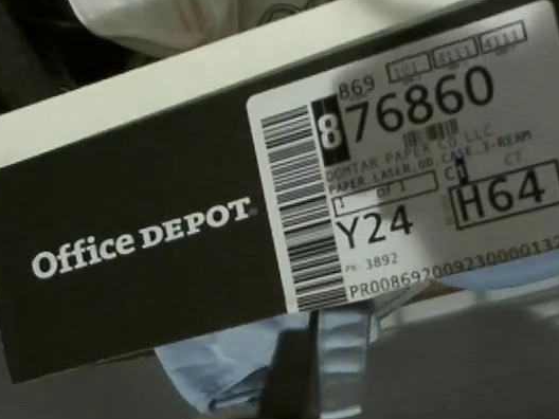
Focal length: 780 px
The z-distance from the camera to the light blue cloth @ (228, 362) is 12.7 inches.
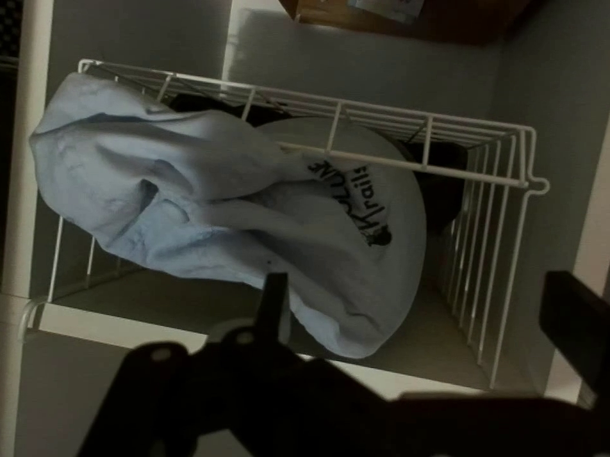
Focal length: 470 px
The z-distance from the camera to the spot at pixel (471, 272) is 14.6 inches.
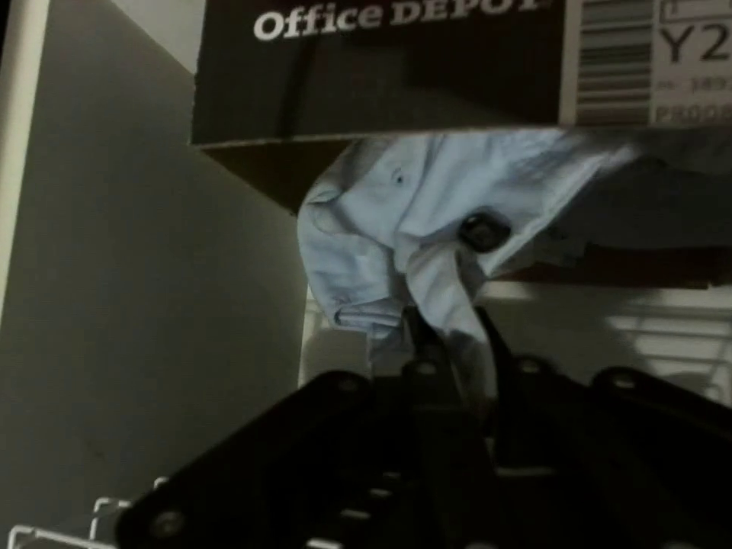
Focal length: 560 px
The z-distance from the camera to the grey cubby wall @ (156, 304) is 11.1 inches.
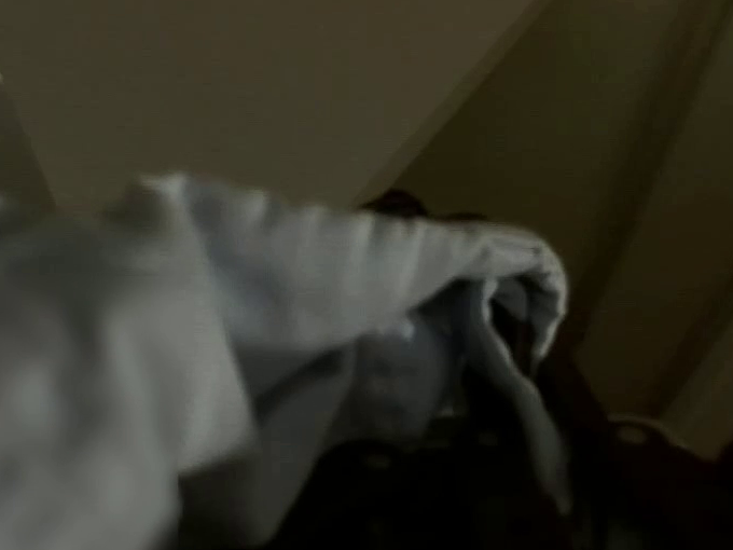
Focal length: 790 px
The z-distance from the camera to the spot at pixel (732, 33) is 18.9 inches.
